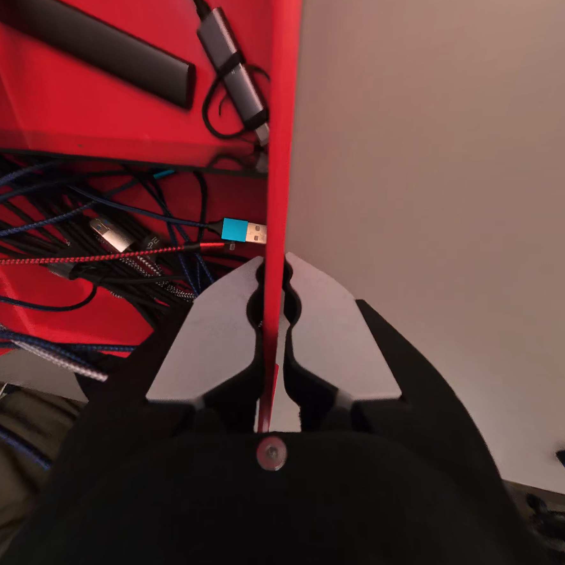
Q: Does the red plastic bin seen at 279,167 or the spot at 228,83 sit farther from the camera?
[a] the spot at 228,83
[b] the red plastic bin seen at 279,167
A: a
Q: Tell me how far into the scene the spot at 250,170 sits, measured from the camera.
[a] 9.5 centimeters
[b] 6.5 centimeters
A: a
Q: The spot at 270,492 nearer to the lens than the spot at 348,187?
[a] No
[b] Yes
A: b
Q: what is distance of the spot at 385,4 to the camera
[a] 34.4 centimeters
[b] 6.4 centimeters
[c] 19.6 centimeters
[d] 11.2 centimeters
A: d
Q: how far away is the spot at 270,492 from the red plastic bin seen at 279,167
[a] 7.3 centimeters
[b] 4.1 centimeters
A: a
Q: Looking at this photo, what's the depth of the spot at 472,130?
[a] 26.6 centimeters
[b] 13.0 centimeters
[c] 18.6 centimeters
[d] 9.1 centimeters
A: b
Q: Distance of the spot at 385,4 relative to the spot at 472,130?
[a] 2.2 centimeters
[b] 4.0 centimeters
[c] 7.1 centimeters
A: c
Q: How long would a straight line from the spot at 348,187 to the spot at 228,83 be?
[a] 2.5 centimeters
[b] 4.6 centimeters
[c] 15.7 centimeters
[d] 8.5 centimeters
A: d
